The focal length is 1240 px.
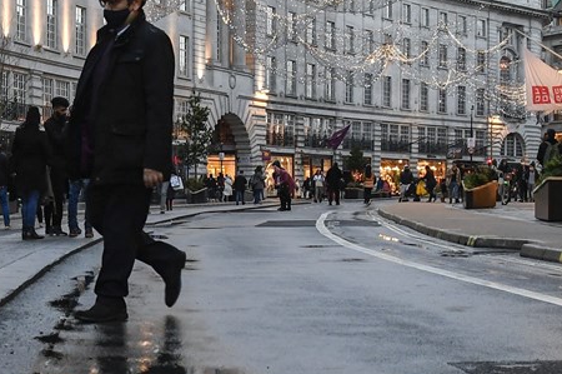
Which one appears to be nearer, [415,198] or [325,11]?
[415,198]

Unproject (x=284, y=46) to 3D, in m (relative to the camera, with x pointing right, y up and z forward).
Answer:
(0.24, 8.96, 80.71)

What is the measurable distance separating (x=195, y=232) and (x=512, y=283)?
43.4 ft

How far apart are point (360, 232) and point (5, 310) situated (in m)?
14.7

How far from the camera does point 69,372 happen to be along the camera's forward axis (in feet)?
19.1

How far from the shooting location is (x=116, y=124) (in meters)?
7.73

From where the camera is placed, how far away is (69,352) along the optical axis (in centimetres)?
651

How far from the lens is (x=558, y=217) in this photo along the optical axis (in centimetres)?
2309

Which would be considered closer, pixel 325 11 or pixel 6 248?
pixel 6 248

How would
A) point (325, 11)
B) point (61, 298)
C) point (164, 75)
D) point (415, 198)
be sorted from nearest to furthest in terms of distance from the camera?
point (164, 75), point (61, 298), point (415, 198), point (325, 11)

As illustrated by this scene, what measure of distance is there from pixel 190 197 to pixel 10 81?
9.68 metres

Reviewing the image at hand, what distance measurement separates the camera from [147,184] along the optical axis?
24.7 feet

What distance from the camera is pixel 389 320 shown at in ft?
25.7

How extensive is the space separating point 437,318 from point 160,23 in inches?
2331

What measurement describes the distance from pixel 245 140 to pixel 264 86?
4.11 m

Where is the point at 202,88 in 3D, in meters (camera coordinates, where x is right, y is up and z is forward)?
(-4.38, 5.55, 71.12)

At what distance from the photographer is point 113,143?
25.3 feet

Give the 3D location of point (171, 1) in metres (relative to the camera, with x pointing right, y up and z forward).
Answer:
(-4.88, 8.28, 56.96)

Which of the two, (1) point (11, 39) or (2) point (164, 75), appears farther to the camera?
(1) point (11, 39)

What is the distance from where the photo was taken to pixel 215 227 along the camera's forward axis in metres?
26.1

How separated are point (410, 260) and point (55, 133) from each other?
640 cm

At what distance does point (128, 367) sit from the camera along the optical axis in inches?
235

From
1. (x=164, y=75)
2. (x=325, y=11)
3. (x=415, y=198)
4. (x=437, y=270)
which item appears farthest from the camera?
(x=325, y=11)
